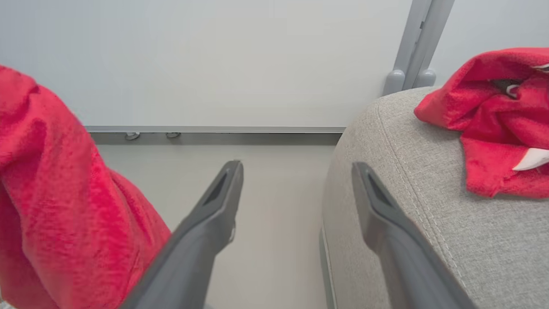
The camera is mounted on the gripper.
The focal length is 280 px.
> More than 8.3 in between the camera and the spot at column 521, row 34? Write 1 for yes and 0 for no.
1
> Compare the spot at column 275, row 109 with the spot at column 539, row 65: which one is closer to the camera?
Of the spot at column 539, row 65 and the spot at column 275, row 109, the one nearer the lens is the spot at column 539, row 65.
> Which would the camera see as farther away: the spot at column 373, row 242 or the spot at column 92, row 57?
Between the spot at column 373, row 242 and the spot at column 92, row 57, the greater distance from the camera belongs to the spot at column 92, row 57.
> Quick check: how far is the spot at column 539, row 65 from the spot at column 516, row 276 in inches?
The segment joining the spot at column 539, row 65 and the spot at column 516, row 276 has a length of 5.7 in.
> Identify whichever of the spot at column 487, row 140 and the spot at column 516, row 276 lies farther from the camera.
Of the two, the spot at column 487, row 140 and the spot at column 516, row 276, the farther is the spot at column 487, row 140.
